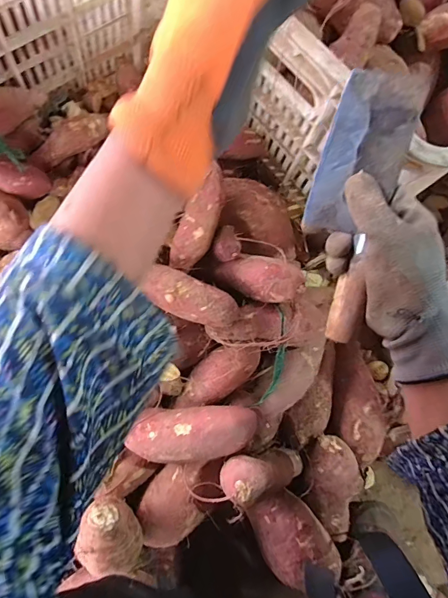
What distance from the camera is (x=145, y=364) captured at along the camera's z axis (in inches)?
7.58

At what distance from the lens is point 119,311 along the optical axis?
169 millimetres

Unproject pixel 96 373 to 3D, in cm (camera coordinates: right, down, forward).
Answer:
(-6.4, 3.6, 17.5)

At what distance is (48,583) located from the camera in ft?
0.503

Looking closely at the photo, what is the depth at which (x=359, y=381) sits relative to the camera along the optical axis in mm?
515

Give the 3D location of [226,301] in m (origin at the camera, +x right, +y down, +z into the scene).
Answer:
(0.000, 0.002, 0.399)

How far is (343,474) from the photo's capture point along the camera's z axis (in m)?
0.465

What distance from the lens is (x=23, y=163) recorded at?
39.2cm

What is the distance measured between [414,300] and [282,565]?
0.347 meters

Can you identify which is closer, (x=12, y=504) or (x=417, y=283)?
(x=12, y=504)

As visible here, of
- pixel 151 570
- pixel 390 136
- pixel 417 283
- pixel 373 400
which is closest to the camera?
pixel 417 283

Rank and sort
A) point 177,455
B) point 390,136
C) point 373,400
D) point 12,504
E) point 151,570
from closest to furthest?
point 12,504 → point 390,136 → point 177,455 → point 151,570 → point 373,400

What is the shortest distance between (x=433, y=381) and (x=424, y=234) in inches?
4.27

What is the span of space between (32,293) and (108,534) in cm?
27.7

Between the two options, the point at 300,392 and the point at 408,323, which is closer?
the point at 408,323

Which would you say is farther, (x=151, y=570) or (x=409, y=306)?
(x=151, y=570)

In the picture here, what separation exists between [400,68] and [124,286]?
51.2cm

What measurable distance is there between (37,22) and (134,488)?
21.69 inches

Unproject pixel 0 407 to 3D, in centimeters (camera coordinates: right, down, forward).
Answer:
(-9.6, 4.6, 14.7)

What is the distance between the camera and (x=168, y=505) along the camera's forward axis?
0.402 metres

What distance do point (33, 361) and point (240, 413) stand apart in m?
0.289

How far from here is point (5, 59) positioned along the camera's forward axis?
40.8cm

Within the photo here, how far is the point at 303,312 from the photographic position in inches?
17.49
